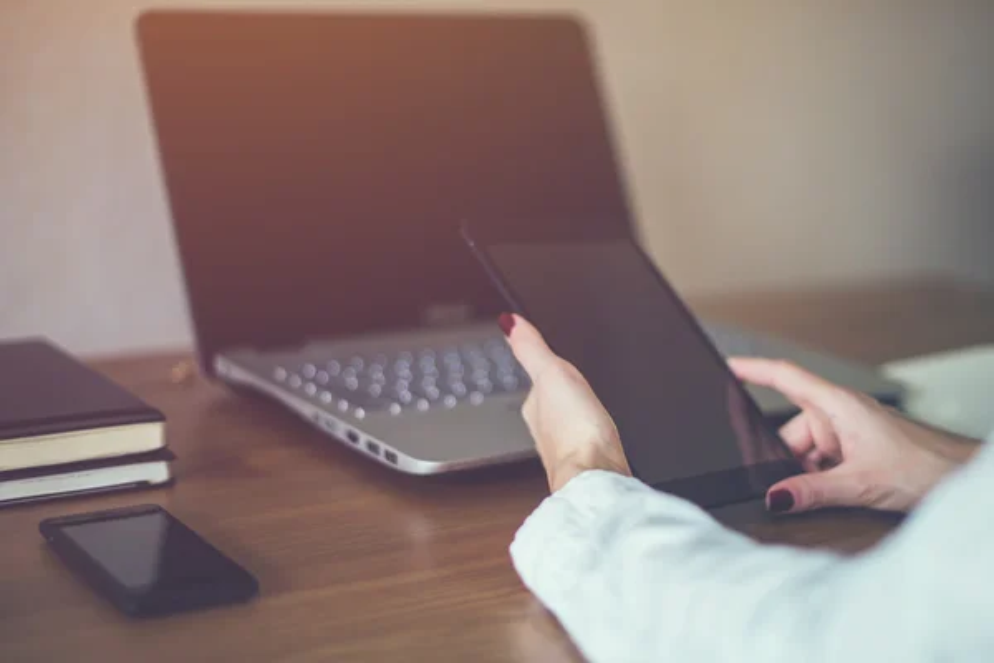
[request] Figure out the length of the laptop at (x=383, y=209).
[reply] 47.6 cm.
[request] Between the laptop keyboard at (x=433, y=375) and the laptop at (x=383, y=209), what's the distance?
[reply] 16.0 cm.
